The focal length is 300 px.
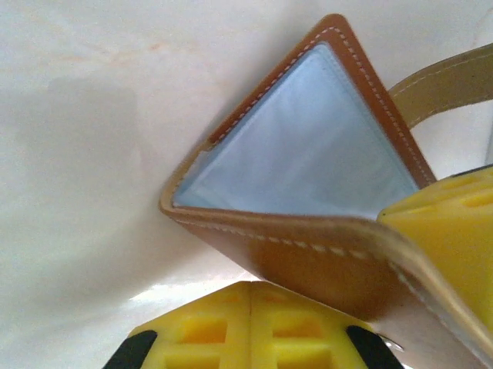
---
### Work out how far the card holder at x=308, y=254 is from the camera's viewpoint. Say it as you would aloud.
five centimetres

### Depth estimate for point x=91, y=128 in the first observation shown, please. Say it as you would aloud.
nine centimetres

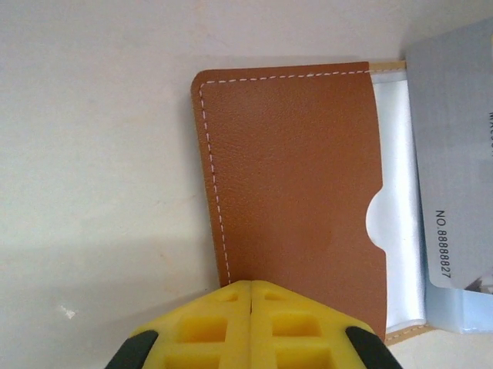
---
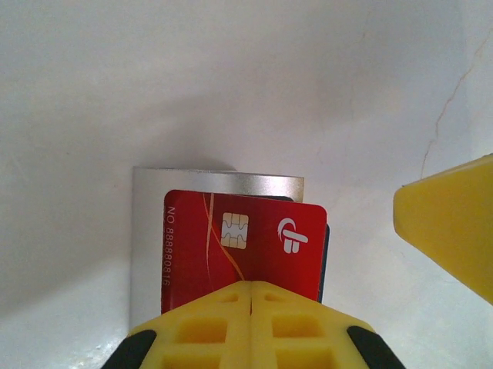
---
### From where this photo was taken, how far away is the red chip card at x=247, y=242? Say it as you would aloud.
nine centimetres

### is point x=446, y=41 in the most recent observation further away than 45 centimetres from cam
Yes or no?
no

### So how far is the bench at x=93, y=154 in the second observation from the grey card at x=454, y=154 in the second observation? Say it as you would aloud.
eleven centimetres

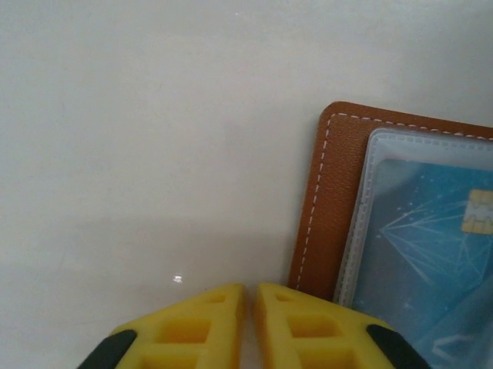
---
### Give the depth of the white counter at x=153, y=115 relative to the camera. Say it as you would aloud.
nine centimetres

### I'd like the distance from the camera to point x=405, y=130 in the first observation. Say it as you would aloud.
eleven centimetres

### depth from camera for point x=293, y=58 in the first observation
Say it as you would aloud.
ten centimetres

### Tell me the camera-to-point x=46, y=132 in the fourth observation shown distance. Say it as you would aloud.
nine centimetres

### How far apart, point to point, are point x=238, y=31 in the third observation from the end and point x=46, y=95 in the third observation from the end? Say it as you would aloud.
six centimetres

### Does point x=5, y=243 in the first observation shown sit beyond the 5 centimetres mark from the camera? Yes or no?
yes

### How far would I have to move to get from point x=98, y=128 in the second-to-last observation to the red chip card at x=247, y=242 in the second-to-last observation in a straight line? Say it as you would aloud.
six centimetres

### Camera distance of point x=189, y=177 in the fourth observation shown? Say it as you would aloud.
nine centimetres

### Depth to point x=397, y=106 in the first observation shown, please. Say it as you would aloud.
twelve centimetres

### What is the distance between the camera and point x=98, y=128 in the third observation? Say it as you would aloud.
ten centimetres

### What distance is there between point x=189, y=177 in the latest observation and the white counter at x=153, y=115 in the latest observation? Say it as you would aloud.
two centimetres

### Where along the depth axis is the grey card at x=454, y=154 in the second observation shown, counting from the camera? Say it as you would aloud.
ten centimetres

